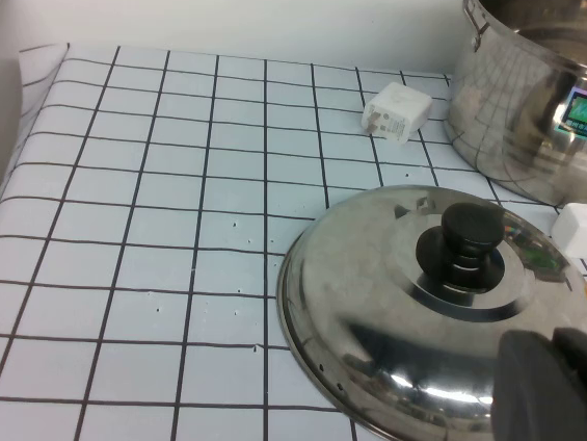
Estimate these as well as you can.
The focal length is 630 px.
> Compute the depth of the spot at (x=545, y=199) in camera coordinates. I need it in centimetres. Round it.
51 cm
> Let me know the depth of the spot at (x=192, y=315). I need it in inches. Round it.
15 in
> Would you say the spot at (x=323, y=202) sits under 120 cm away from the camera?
yes
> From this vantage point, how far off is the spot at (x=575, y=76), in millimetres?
437 mm
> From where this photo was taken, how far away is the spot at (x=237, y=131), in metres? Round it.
0.53 m
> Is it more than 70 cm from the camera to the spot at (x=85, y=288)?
no
